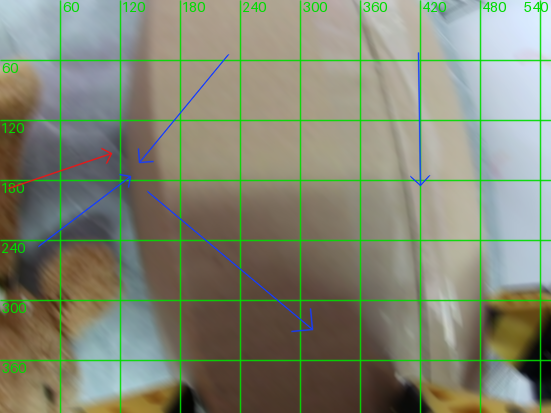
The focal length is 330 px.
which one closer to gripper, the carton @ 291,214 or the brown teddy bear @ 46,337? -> carton
